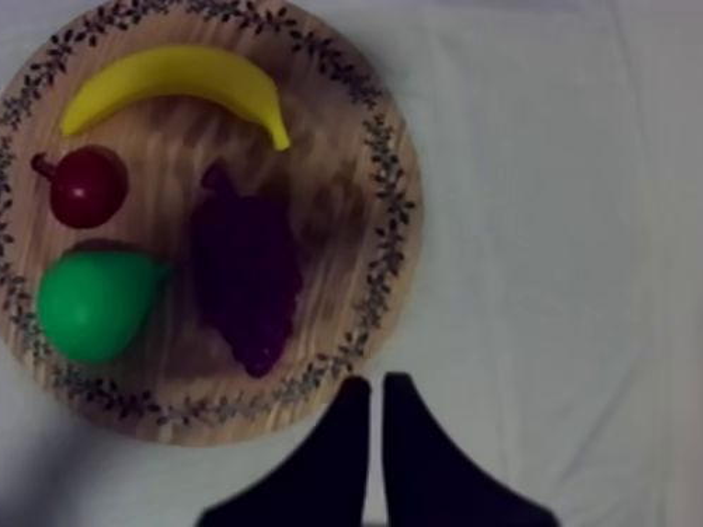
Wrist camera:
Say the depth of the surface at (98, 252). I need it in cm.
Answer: 29.2cm
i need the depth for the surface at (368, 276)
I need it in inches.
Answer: 14.2in
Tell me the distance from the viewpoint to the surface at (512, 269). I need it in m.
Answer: 0.399m
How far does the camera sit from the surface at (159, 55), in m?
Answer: 0.292m
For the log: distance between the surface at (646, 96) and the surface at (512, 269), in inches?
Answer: 8.4in
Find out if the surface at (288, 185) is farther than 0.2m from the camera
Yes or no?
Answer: yes
